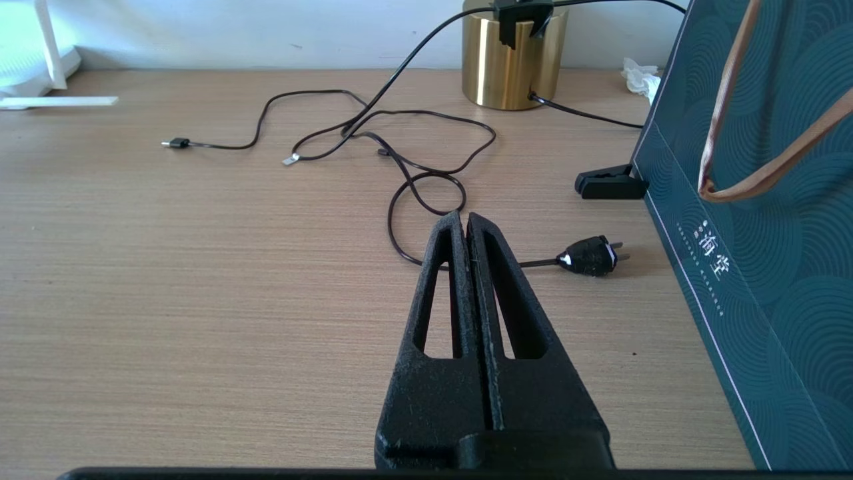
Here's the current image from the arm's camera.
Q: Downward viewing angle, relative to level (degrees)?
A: About 47°.
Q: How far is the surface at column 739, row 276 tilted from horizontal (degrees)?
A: About 90°.
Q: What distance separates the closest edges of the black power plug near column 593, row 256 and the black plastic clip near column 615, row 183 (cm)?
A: About 6.4 centimetres.
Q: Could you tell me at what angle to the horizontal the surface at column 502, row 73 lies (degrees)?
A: About 88°.
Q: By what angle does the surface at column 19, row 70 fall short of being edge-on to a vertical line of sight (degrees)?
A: About 87°.
